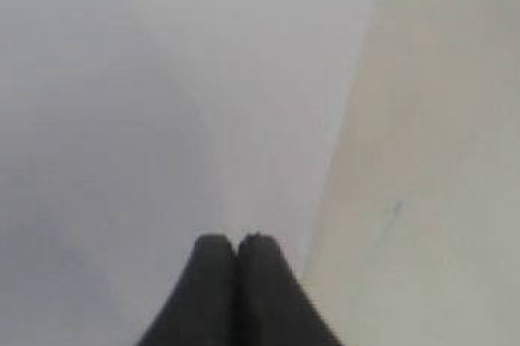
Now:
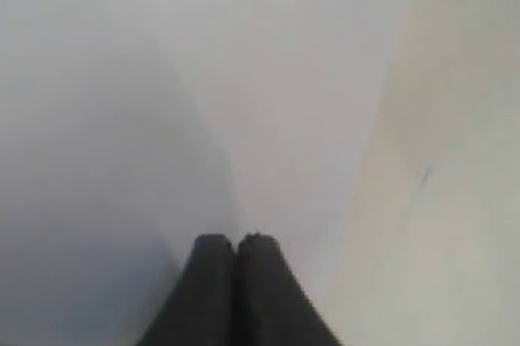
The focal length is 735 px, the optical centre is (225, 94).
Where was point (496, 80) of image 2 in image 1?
[474, 113]
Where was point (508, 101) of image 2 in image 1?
[490, 134]
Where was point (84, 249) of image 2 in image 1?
[4, 292]
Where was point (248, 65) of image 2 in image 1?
[180, 108]
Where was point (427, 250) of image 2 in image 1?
[401, 290]
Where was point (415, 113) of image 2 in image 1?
[378, 149]
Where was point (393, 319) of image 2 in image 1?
out of view
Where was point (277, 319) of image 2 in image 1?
on the gripper
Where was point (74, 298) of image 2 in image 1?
out of view
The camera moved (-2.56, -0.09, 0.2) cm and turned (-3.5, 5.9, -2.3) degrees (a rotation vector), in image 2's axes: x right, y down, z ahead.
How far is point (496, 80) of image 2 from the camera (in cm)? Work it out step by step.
Same point in image 1: (474, 113)
Lens distortion: small
With the camera's turn undone = (474, 113) rotated by (3.5, -5.9, 2.3) degrees = (392, 76)
Shift in x = 392 - 496 = -104 px
Pixels from centre = 392 - 225 = 167 px
Depth = (focal length · move right - pixels from centre · move ahead) / shift = (735 · (-2.56) - 167 · 0.2) / (-104) = (-1881.6 - 33.4) / (-104) = -1915 / (-104) = 18.4 cm
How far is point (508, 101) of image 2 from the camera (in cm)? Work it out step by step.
Same point in image 1: (490, 134)
Lens distortion: small
With the camera's turn undone = (490, 134) rotated by (3.5, -5.9, 2.3) degrees = (406, 97)
Shift in x = 406 - 508 = -102 px
Pixels from centre = 406 - 225 = 181 px
Depth = (focal length · move right - pixels from centre · move ahead) / shift = (735 · (-2.56) - 181 · 0.2) / (-102) = (-1881.6 - 36.2) / (-102) = -1917.8 / (-102) = 18.8 cm
